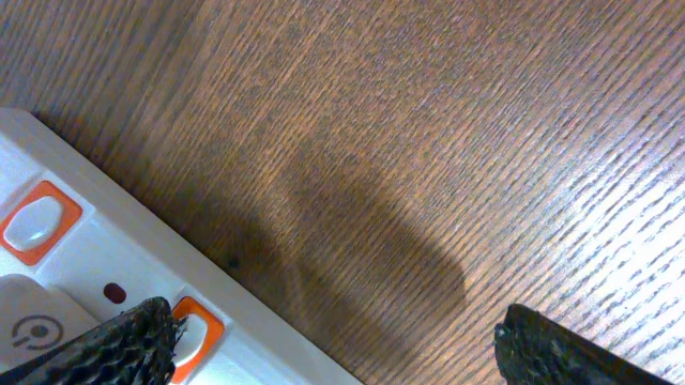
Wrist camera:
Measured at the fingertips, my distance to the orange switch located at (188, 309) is 2 in.
